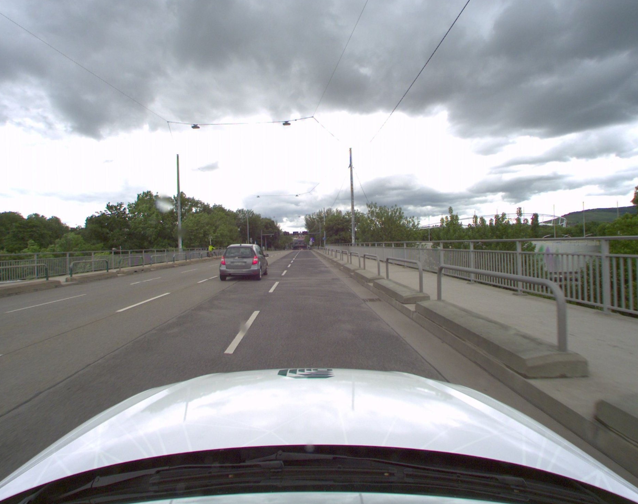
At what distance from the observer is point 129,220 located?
66.7 m

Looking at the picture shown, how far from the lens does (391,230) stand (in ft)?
117

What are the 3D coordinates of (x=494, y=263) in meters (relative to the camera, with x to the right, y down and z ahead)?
(4.69, 0.30, 9.28)

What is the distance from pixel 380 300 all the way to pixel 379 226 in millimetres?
28648

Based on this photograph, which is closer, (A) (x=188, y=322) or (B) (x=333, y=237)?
(A) (x=188, y=322)

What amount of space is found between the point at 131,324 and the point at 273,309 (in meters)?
2.93

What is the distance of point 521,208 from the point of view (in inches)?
1420

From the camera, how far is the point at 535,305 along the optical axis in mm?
6772

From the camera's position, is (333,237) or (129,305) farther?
(333,237)

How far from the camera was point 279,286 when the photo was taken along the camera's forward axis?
11964 millimetres

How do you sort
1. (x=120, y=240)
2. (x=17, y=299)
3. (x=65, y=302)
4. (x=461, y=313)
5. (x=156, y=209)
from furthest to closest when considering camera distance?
(x=156, y=209), (x=120, y=240), (x=17, y=299), (x=65, y=302), (x=461, y=313)

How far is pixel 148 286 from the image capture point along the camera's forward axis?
12581 millimetres

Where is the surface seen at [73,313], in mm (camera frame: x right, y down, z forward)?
(-5617, 1384, 7371)

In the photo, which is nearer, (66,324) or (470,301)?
(66,324)

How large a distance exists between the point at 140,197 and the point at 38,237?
76.3ft

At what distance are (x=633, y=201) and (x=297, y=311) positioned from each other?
2445 inches

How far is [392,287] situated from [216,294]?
5172 millimetres

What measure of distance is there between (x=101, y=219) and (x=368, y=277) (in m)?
65.5

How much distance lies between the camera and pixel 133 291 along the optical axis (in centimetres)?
1064

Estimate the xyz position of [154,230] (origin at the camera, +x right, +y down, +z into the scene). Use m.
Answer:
(-31.98, -4.01, 62.88)

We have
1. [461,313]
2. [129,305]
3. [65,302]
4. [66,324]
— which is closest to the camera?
[461,313]

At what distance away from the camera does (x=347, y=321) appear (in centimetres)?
656

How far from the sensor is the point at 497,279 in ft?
30.3
